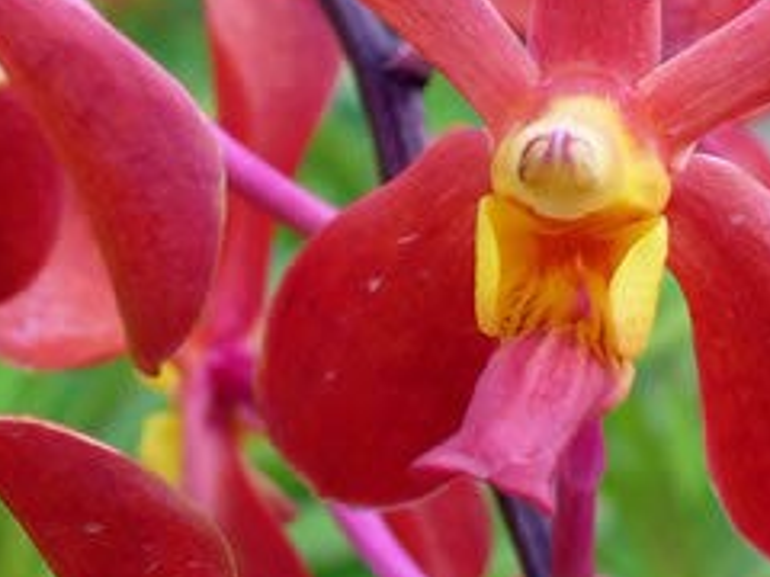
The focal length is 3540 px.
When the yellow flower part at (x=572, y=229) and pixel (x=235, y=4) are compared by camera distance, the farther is pixel (x=235, y=4).
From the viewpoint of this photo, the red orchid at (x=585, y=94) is 190 mm away.
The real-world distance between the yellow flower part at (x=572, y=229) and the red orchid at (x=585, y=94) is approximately 9 mm.
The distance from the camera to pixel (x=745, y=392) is 191 mm.
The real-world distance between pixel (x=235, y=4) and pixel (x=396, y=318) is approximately 47 mm.
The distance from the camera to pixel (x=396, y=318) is 195 mm.
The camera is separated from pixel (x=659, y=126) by 190 mm.
